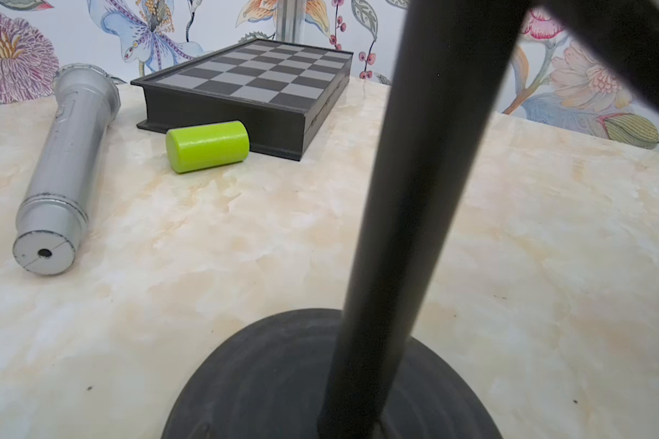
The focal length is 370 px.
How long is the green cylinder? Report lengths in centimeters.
6.1 cm
